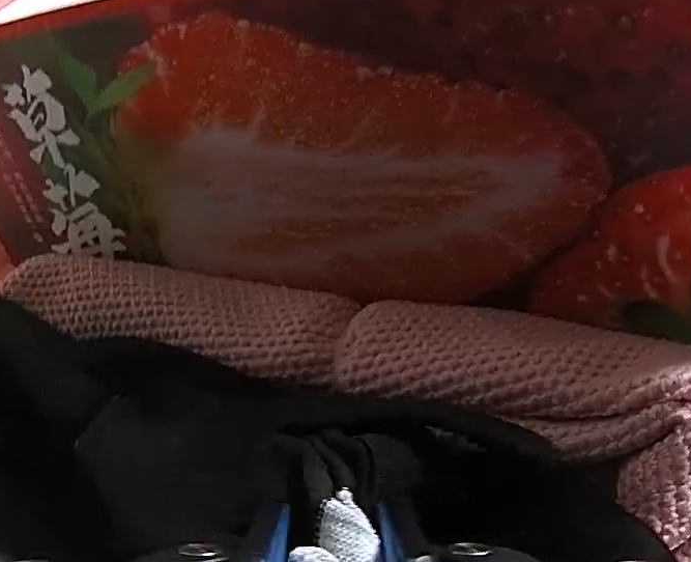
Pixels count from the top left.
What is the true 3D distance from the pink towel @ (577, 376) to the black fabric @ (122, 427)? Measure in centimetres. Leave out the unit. 12.0
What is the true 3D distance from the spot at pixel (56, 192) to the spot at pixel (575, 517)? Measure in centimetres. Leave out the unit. 21.4
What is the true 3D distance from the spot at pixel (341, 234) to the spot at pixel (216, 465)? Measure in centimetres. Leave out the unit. 9.3
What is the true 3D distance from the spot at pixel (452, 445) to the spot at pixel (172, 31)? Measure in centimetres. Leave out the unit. 13.9
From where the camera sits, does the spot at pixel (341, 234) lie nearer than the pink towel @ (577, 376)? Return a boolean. False
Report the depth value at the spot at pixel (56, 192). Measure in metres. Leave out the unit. 0.276
